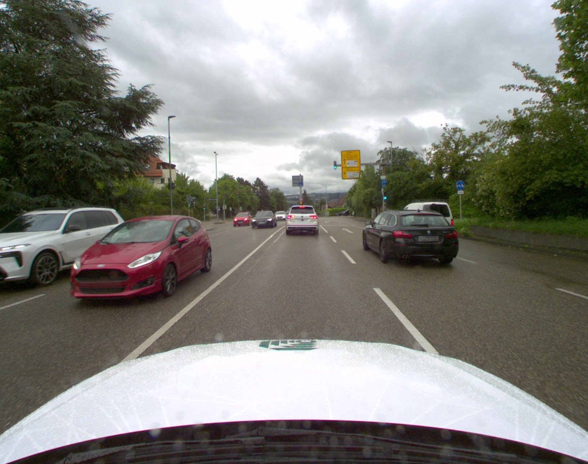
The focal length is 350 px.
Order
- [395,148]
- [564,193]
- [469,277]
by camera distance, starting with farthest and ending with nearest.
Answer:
[395,148] > [564,193] > [469,277]

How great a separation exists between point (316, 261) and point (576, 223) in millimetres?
8526

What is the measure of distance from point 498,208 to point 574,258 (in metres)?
6.40

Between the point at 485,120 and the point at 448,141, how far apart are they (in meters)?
21.1

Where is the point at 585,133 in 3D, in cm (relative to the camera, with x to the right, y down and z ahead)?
(919, -311, 1117)

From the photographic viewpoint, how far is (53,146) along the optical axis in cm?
1627

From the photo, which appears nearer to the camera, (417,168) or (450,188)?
(450,188)

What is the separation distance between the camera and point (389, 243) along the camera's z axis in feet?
28.5

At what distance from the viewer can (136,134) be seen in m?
24.2

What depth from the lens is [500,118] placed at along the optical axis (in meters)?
13.6

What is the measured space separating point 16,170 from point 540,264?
22.8 meters

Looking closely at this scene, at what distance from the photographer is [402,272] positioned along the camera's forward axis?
8.31 metres

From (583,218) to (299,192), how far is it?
5159cm

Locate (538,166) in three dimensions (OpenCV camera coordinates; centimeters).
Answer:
(830, -223, 1210)

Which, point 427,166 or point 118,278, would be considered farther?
point 427,166

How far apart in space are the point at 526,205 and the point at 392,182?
20.0 m

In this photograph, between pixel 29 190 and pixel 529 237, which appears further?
pixel 29 190

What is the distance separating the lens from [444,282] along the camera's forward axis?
7201mm

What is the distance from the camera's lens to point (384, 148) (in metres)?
40.3

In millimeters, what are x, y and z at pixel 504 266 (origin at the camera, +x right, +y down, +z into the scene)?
(5341, 849, 9195)

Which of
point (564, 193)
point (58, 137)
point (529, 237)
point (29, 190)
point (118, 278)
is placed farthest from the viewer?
point (29, 190)

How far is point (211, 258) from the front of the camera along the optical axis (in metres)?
9.01

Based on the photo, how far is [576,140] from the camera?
39.0 ft
